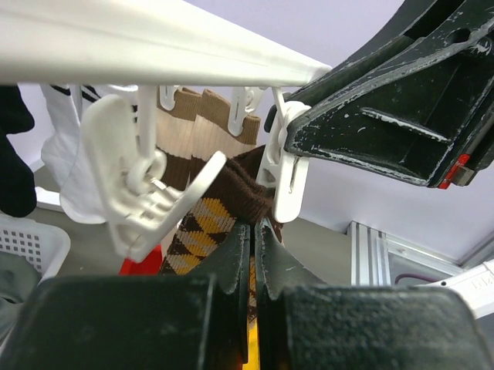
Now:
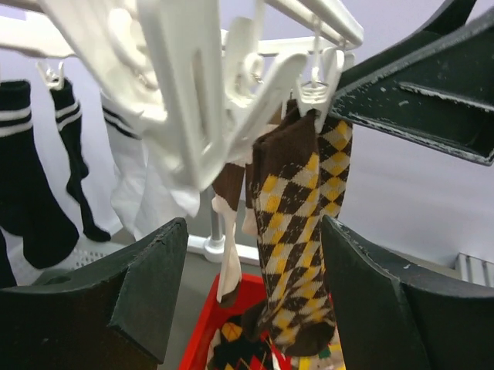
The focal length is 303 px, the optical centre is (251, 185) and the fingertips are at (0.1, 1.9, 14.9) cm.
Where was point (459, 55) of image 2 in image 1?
[411, 78]
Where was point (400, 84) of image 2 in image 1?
[363, 109]
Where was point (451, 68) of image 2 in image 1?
[403, 90]
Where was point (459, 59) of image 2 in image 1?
[410, 82]
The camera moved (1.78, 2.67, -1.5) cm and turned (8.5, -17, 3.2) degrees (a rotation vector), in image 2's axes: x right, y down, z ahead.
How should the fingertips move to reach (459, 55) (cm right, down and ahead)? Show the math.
In image 1: (411, 78)
Lens distortion: small
With the camera's turn undone = (411, 78) rotated by (-8.5, 17, -3.2) degrees = (532, 95)
Parallax in x = 532 - 459 = 73 px
Pixels from centre = 532 - 251 = 281 px
Depth = (focal length · move right - pixels from centre · move ahead) / parallax = (303 · 1.78 - 281 · (-1.5)) / 73 = (539.34 - (-421.5)) / 73 = 960.84 / 73 = 13.2 cm
Right of the camera ≈ 9.2 cm
Down from the camera ≈ -5.8 cm
From the fingertips = (right, down, depth) - fingertips = (9.2, -5.8, 13.2) - (0.1, 1.9, 14.9) = (9.1, -7.7, -1.7) cm
Would the fingertips close on that exact spot? no
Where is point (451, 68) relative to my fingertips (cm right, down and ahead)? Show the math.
In image 1: (403, 90)
Lens distortion: small
With the camera's turn undone = (403, 90) rotated by (-8.5, 17, -3.2) degrees = (523, 110)
Parallax in x = 523 - 451 = 72 px
Pixels from centre = 523 - 251 = 272 px
Depth = (focal length · move right - pixels from centre · move ahead) / parallax = (303 · 1.78 - 272 · (-1.5)) / 72 = (539.34 - (-408)) / 72 = 947.34 / 72 = 13.2 cm
Right of the camera ≈ 8.9 cm
Down from the camera ≈ -5.2 cm
From the fingertips = (right, down, depth) - fingertips = (8.9, -5.2, 13.2) - (0.1, 1.9, 14.9) = (8.8, -7.1, -1.7) cm
Would the fingertips close on that exact spot? no
